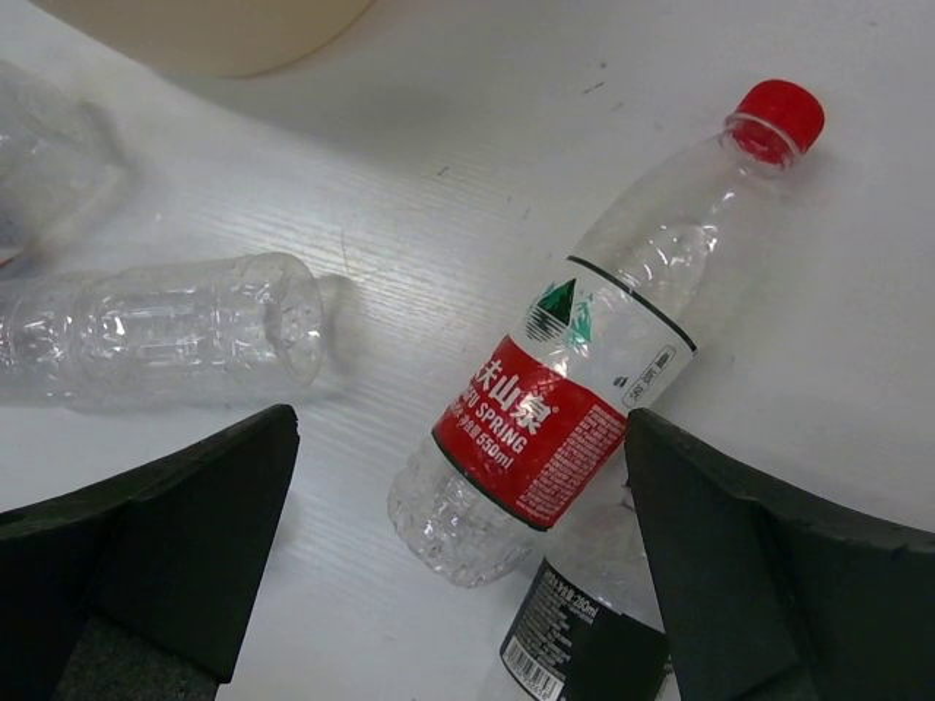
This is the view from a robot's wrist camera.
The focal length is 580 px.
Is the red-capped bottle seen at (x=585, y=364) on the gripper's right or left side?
Right
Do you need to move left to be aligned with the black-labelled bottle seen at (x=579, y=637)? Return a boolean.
False
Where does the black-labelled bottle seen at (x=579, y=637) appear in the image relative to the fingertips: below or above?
Below
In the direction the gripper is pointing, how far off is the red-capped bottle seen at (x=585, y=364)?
Approx. 0.044 m
